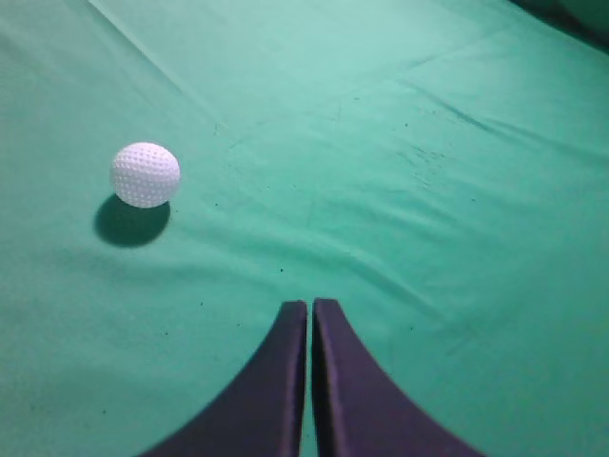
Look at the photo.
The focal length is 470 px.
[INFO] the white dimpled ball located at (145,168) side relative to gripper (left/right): left
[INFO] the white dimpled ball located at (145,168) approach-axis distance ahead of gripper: 16 cm
